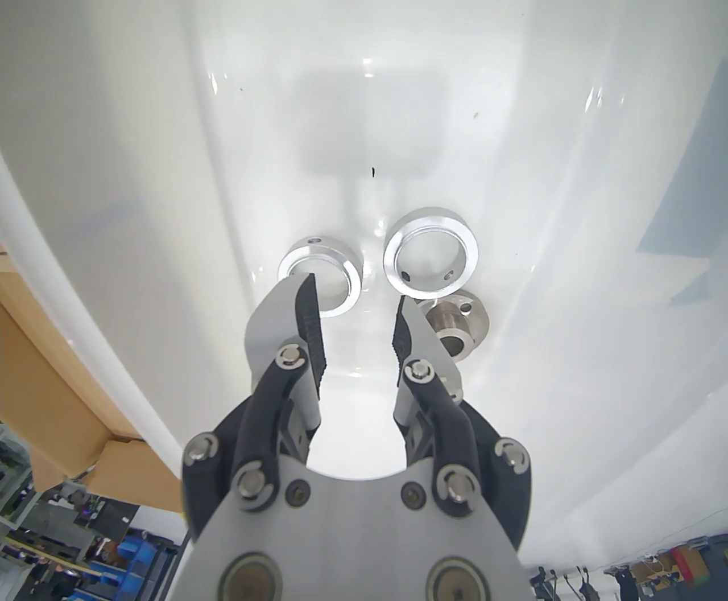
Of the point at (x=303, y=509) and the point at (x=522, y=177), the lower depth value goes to the point at (x=303, y=509).
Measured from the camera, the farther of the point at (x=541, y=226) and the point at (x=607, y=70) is the point at (x=541, y=226).
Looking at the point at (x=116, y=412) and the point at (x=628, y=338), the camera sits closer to the point at (x=628, y=338).
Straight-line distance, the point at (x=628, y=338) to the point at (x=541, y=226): 118 mm.
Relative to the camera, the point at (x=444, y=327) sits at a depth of 162 mm.
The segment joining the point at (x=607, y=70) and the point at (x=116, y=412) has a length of 496 mm.
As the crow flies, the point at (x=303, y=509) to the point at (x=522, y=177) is 160 mm.
